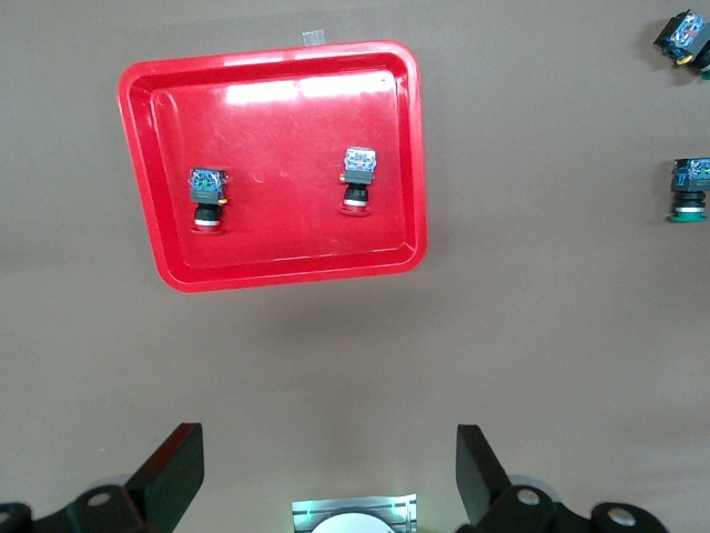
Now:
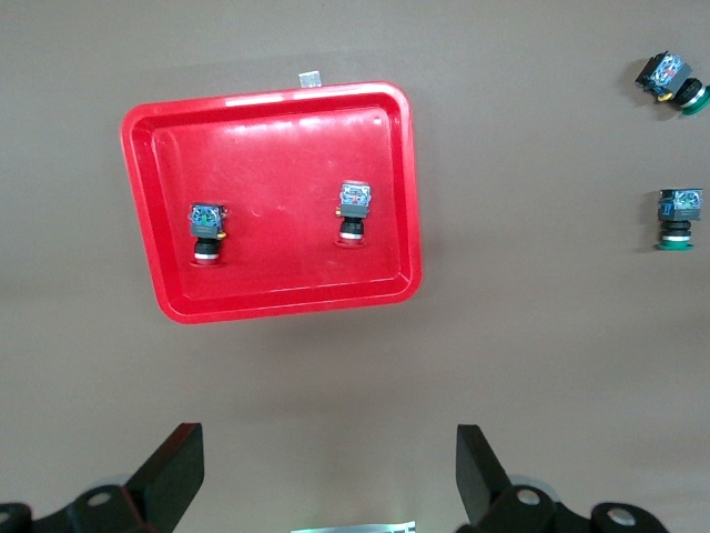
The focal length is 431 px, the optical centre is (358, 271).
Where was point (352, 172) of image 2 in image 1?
[357, 137]
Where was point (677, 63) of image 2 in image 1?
[699, 23]
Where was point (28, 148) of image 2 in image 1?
[22, 108]
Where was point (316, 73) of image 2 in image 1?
[321, 32]
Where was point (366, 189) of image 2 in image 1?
[371, 154]
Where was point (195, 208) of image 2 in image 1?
[195, 172]
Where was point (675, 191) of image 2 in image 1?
[690, 160]
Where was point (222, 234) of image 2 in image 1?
[223, 200]
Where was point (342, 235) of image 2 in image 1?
[346, 202]
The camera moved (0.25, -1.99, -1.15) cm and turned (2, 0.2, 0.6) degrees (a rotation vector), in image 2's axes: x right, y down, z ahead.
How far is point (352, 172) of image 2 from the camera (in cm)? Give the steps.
In image 1: (357, 137)
Lens distortion: small
Corrected for the turn = (357, 137) rotated by (-2, -0.2, -0.6) degrees = (354, 153)
Shift in y = 153 - 172 = -19 px
Pixels from centre = 153 - 271 = -118 px
Depth = (focal length * move down - pixels from centre * move ahead) / shift = (431 * (-1.99) - (-118) * (-1.15)) / (-19) = (-857.69 - 135.7) / (-19) = -993.39 / (-19) = 52.3 cm
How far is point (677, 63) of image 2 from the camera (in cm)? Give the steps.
In image 1: (699, 23)
Lens distortion: small
Corrected for the turn = (699, 23) rotated by (-2, -0.2, -0.6) degrees = (688, 40)
Shift in y = 40 - 63 = -23 px
Pixels from centre = 40 - 271 = -231 px
Depth = (focal length * move down - pixels from centre * move ahead) / shift = (431 * (-1.99) - (-231) * (-1.15)) / (-23) = (-857.69 - 265.65) / (-23) = -1123.34 / (-23) = 48.8 cm
